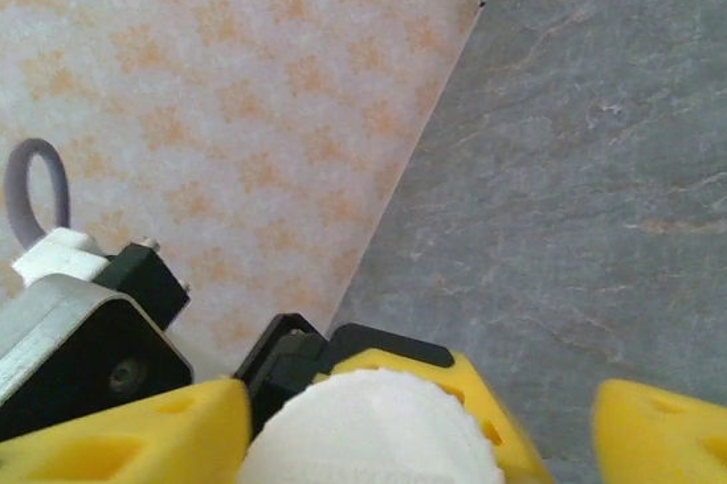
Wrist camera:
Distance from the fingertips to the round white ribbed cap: 0.019 m.
